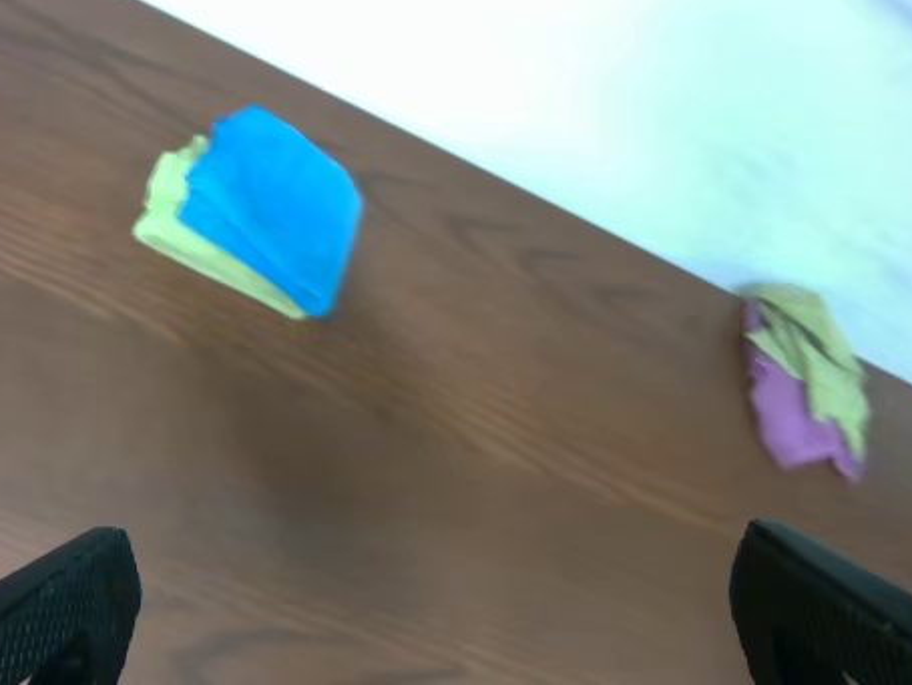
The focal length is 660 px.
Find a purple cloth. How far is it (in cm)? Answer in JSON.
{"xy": [804, 440], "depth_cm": 77.7}
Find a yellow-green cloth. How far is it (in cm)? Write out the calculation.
Position in the image: (800, 340)
Edge pixels: (759, 286), (867, 418)
Size in the image = sqrt((867 - 759)**2 + (418 - 286)**2) = 171 px
Real size ~ 21.0 cm
Depth = focal length * real size / size in the image = 660 * 21.0 / 171 = 81.1 cm
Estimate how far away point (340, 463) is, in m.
0.54
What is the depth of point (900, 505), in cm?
85.2
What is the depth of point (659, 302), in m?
0.81
